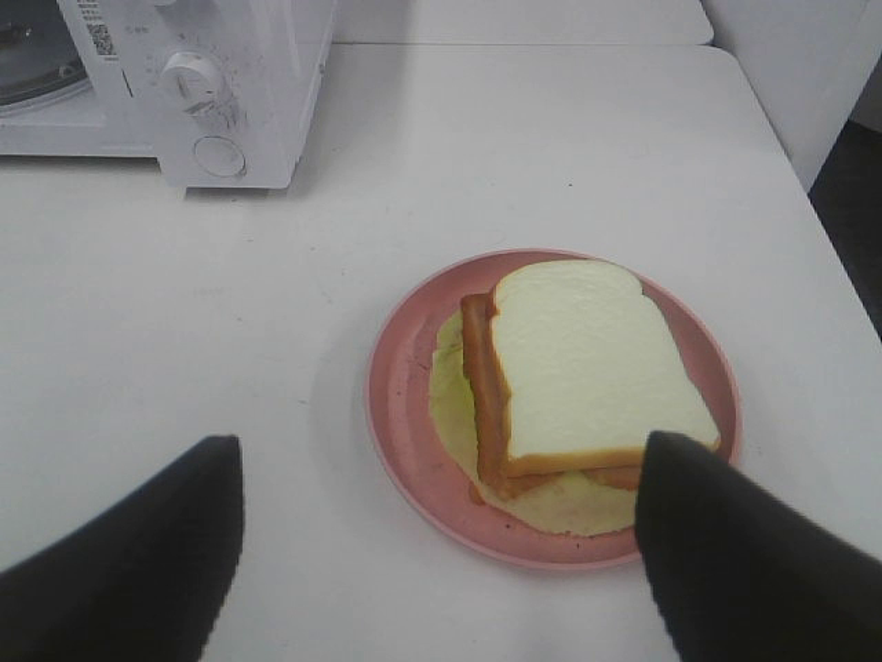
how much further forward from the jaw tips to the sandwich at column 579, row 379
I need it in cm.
Around 22.2cm forward.

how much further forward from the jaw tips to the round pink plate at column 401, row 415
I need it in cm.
Around 24.4cm forward.

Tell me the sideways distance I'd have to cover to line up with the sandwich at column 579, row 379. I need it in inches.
Just about 3.1in to the right.

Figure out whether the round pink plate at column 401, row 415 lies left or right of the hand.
The round pink plate at column 401, row 415? left.

